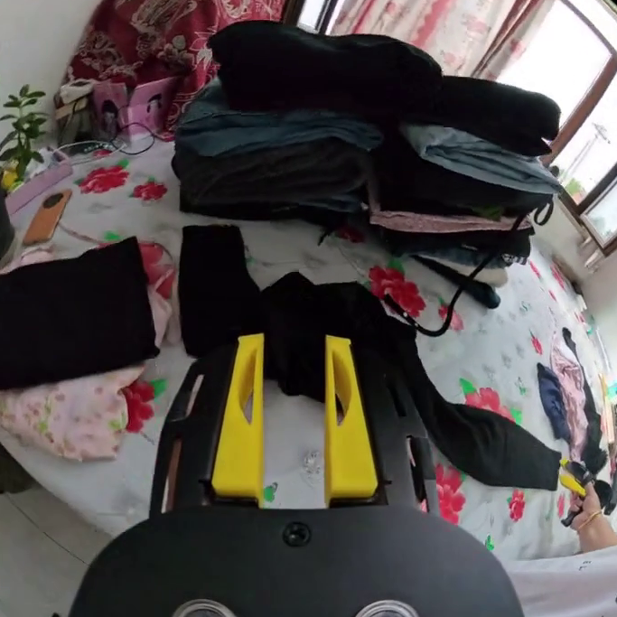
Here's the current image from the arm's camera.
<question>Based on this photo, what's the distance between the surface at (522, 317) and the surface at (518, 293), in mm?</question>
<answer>160 millimeters</answer>
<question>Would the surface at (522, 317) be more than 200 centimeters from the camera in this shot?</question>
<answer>no</answer>
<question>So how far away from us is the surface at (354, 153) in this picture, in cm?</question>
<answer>44.3 centimeters</answer>
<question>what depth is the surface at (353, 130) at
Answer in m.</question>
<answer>0.422 meters</answer>
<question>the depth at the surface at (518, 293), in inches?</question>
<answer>35.6 inches</answer>
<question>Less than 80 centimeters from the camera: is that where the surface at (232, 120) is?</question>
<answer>yes</answer>
